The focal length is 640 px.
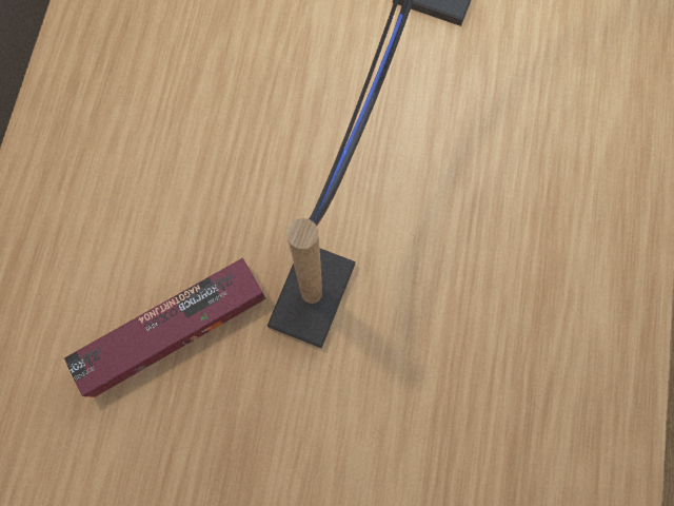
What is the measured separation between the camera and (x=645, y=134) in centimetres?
69.6

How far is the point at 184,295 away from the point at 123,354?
0.078 m

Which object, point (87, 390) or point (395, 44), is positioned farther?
point (87, 390)

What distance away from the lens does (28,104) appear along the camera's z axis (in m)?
0.697

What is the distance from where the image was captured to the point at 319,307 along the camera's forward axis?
0.630 metres

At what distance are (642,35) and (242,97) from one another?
0.459 metres

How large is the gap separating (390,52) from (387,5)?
9.85 inches

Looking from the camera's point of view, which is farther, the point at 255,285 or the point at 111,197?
the point at 111,197

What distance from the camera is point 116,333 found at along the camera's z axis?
603 mm

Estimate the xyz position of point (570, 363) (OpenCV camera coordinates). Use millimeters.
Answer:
(232, 109, 634)

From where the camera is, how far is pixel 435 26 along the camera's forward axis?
2.382 feet

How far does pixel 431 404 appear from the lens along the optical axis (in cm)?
62.3

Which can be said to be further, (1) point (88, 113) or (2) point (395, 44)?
(1) point (88, 113)

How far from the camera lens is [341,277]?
2.093 feet

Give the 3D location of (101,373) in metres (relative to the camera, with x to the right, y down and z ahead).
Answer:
(-0.219, 0.112, 0.594)

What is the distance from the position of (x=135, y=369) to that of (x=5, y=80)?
2.166ft

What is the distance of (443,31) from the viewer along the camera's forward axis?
0.725m
